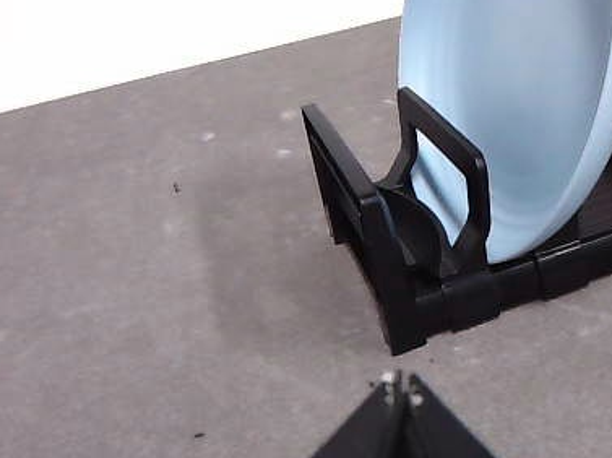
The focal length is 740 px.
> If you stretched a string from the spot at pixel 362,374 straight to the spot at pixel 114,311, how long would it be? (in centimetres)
15.2 cm
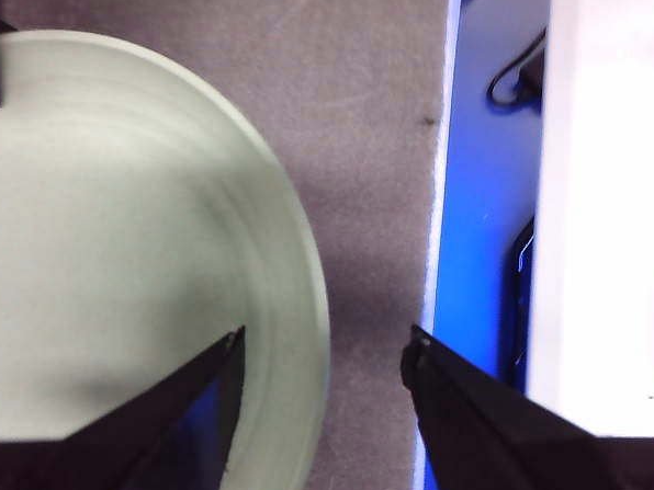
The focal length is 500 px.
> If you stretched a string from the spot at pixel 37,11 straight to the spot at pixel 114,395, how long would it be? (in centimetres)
27.7 cm
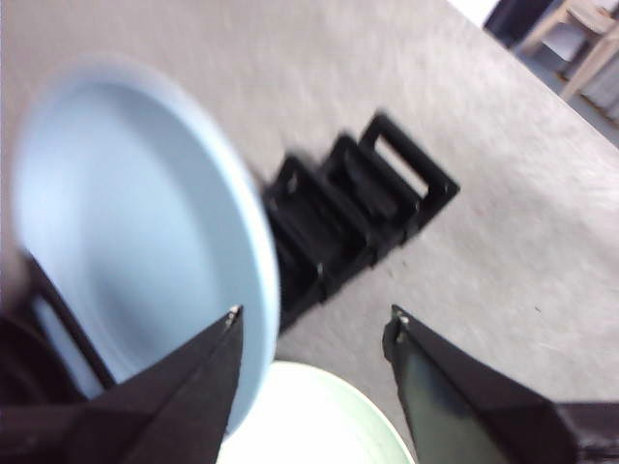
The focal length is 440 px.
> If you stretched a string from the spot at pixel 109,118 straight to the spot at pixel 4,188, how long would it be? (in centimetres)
20.7 cm
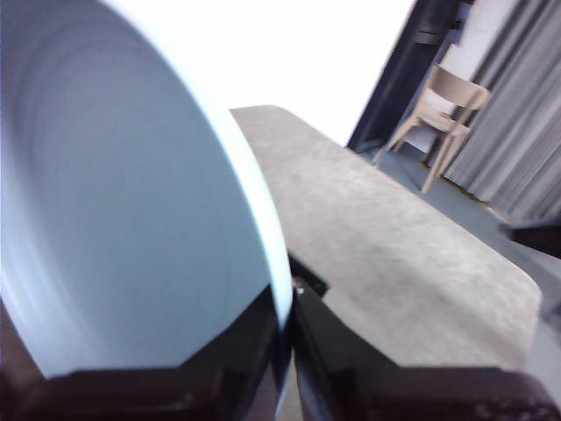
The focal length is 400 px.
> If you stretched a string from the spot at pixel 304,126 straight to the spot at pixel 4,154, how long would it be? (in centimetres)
92.1 cm
